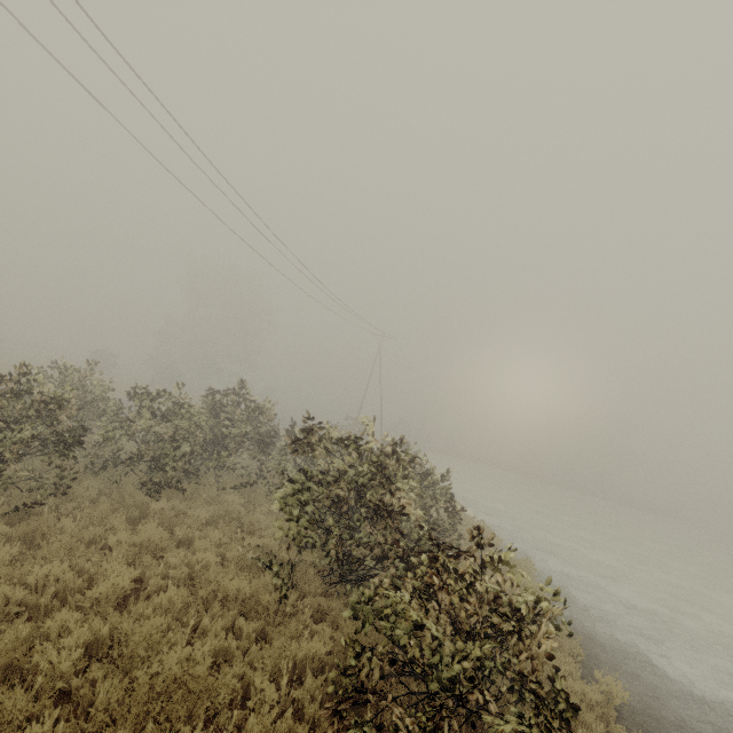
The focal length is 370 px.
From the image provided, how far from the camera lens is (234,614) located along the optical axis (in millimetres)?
6316

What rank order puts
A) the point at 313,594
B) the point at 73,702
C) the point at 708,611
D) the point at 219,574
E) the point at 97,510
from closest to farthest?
1. the point at 73,702
2. the point at 219,574
3. the point at 313,594
4. the point at 97,510
5. the point at 708,611

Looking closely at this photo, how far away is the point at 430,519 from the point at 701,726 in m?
6.28

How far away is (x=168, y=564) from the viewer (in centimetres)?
730

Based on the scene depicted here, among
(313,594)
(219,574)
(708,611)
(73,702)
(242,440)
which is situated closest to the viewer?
(73,702)

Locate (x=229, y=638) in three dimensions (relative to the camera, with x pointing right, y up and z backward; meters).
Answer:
(-2.08, -4.14, -5.58)

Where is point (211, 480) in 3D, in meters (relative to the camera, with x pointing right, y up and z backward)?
(-5.42, -3.98, -12.79)

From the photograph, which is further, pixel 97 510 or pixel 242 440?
pixel 242 440

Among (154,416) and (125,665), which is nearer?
(125,665)

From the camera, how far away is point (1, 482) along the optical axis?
294 inches

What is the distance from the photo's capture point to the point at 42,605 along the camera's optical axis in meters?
5.36

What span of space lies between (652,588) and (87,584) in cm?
2049

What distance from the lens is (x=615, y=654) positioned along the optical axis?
8.85 meters

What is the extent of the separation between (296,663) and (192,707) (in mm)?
1639

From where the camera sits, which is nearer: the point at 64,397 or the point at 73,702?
the point at 73,702

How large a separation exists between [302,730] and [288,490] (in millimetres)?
3138

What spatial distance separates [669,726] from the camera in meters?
6.71

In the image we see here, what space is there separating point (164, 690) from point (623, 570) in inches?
813

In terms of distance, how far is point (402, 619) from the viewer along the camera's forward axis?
15.2 feet
